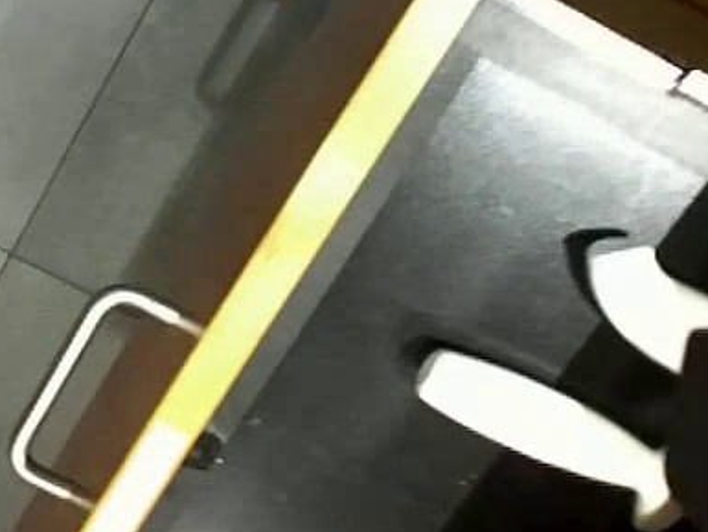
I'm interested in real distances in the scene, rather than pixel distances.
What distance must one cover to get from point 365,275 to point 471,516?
0.416 feet

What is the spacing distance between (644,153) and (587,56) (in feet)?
0.27

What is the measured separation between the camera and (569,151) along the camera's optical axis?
0.57m

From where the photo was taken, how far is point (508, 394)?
586 mm

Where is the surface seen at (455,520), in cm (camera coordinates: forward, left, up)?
(62.7, -4.2, -11.3)

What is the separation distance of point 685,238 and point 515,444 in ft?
0.35

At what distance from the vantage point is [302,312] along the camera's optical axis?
518 mm

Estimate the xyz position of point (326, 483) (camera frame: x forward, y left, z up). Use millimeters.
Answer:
(612, 14, -96)

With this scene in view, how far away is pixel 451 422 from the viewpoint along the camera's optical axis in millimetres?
609

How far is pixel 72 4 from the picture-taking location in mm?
1276

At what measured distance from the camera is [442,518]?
2.054 feet

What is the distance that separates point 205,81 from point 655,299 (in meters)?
0.81

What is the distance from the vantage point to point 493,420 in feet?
1.94

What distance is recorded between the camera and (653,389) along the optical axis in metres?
0.61

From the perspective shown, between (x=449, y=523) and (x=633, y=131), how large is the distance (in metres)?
0.21

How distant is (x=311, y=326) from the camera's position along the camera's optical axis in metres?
0.58

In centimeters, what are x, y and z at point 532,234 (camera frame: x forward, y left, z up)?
(58.0, -7.0, 1.3)

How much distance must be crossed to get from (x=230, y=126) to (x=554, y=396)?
0.80 meters
